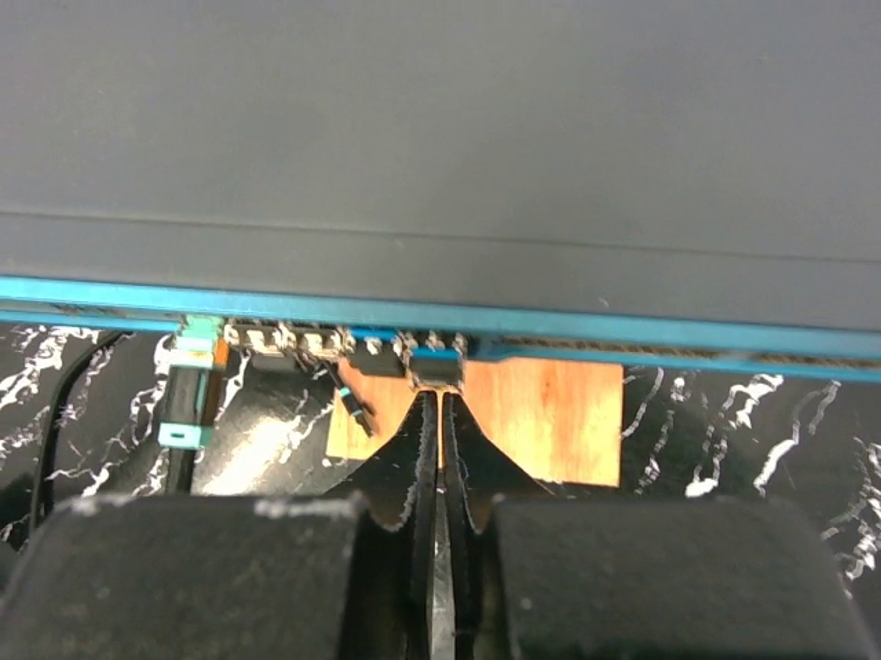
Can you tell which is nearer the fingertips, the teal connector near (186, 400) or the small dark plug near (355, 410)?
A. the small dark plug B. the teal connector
B

